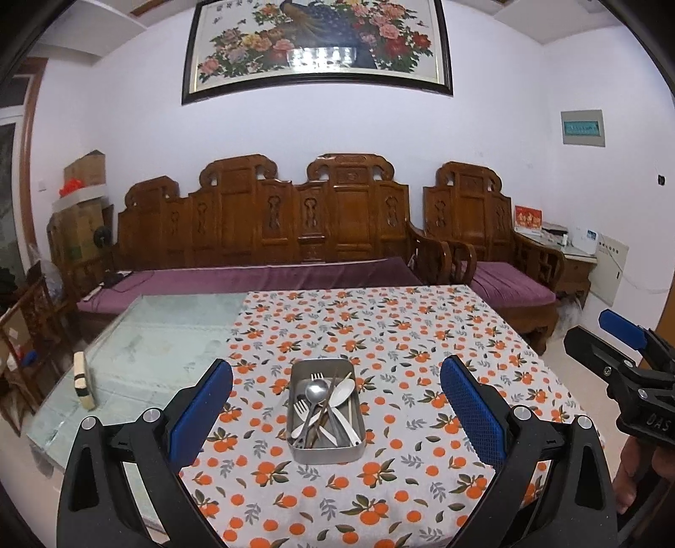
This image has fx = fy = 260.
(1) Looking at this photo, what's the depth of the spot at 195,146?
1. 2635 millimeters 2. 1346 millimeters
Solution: 2.
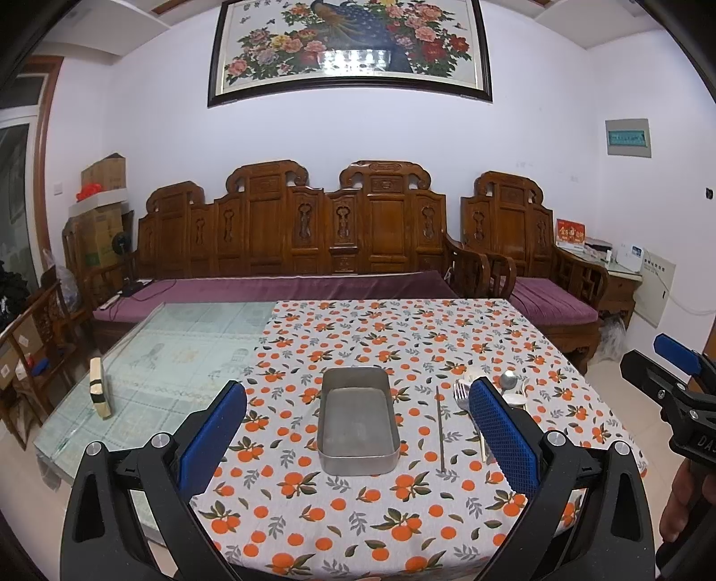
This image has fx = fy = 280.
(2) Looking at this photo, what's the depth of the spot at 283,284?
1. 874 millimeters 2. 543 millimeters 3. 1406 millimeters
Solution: 3.
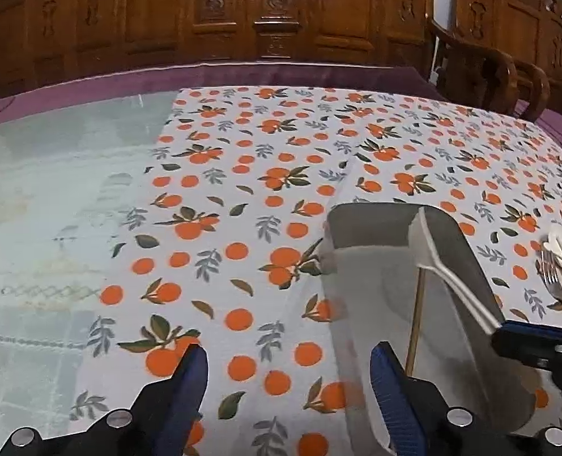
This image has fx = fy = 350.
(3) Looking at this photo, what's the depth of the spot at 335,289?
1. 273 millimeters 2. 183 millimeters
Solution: 1.
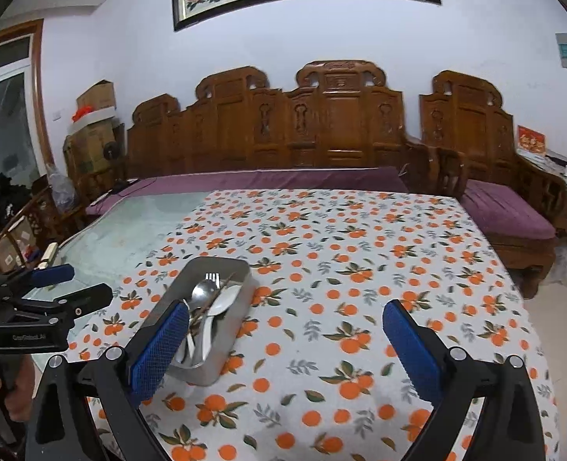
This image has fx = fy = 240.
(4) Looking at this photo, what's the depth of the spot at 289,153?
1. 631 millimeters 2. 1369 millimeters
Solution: 2.
